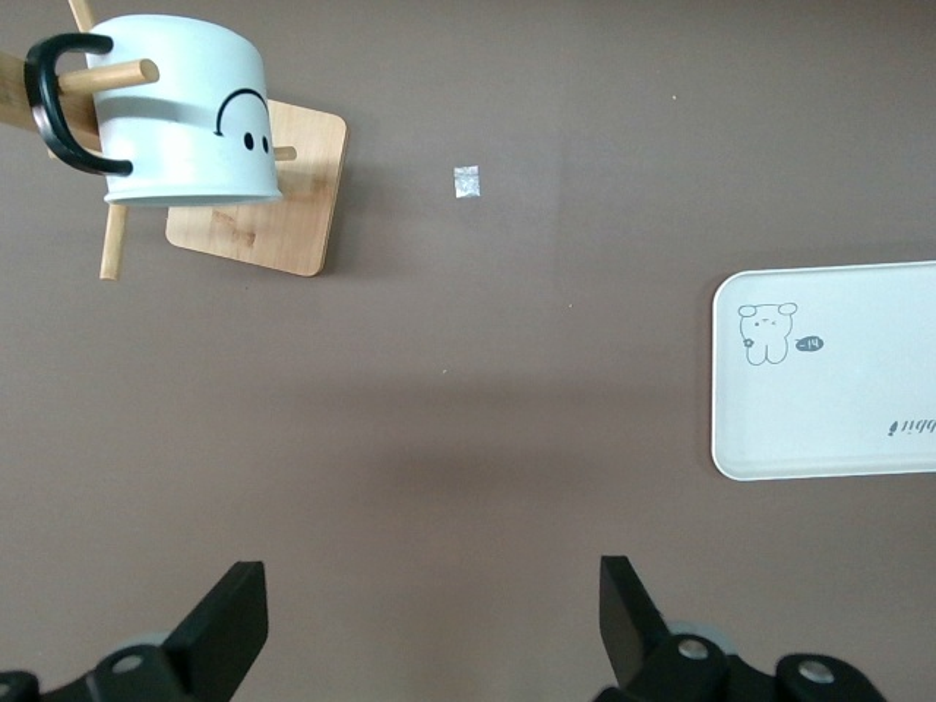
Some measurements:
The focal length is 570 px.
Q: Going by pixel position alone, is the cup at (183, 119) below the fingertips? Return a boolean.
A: false
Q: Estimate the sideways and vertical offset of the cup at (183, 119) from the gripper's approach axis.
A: left 0.137 meters, up 0.172 meters
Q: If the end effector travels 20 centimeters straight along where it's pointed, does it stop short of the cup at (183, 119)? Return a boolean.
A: false
